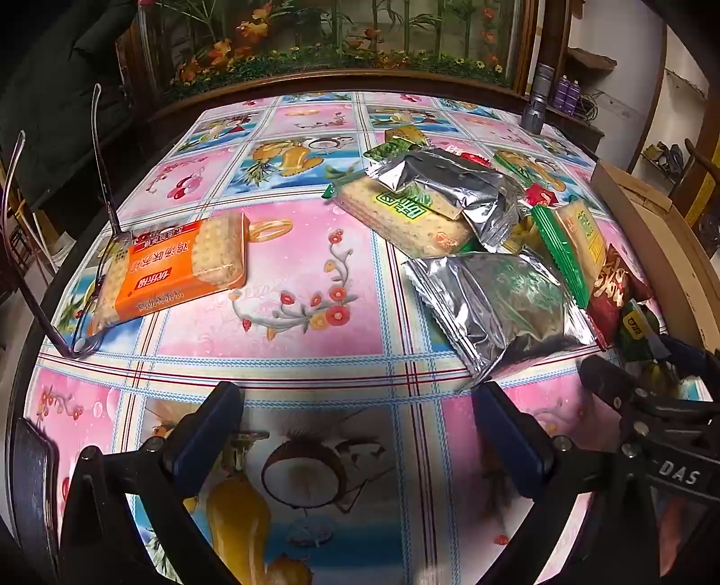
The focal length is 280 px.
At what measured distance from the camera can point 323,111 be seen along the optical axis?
1.158 feet

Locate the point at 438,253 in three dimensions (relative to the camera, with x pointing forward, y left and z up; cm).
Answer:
(14.6, -4.4, 2.7)

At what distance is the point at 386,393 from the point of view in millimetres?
115

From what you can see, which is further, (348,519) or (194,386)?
(194,386)

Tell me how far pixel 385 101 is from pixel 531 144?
10.16 inches

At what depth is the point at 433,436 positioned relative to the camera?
10.3 cm

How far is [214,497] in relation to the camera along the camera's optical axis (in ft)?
0.274

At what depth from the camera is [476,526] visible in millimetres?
78

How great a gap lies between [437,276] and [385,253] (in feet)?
0.160

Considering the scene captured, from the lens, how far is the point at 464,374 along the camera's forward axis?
0.392 ft

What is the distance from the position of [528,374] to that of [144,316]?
224 millimetres

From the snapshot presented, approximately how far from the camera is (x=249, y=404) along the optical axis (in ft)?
0.364

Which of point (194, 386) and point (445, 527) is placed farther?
point (194, 386)

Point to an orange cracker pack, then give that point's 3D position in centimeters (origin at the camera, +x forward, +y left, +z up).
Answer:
(176, 270), at (13.2, 10.4, 1.9)

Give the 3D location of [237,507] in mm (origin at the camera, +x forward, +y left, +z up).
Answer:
(82, 50, -84)

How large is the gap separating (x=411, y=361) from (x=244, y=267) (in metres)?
0.104

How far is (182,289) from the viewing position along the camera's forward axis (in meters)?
0.133

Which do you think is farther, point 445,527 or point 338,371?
point 338,371
